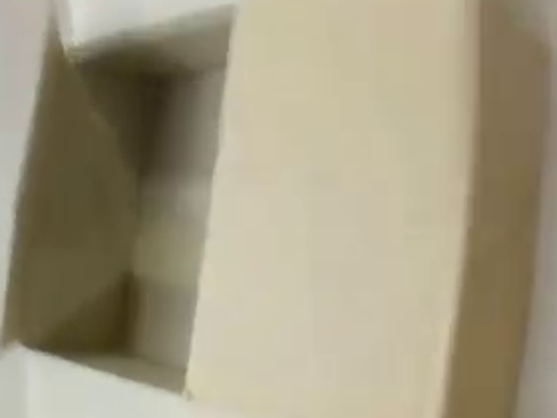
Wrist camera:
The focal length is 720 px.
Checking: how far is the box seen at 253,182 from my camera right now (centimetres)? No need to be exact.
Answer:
Approx. 35 centimetres.
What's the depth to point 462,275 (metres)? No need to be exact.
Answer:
Approx. 0.31 metres.
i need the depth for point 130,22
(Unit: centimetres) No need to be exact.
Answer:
Approx. 51 centimetres.
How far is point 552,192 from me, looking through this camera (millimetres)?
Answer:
Approx. 394 millimetres.
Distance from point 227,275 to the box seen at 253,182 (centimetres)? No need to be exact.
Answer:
Approx. 5 centimetres.
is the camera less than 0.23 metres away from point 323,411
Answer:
Nope.
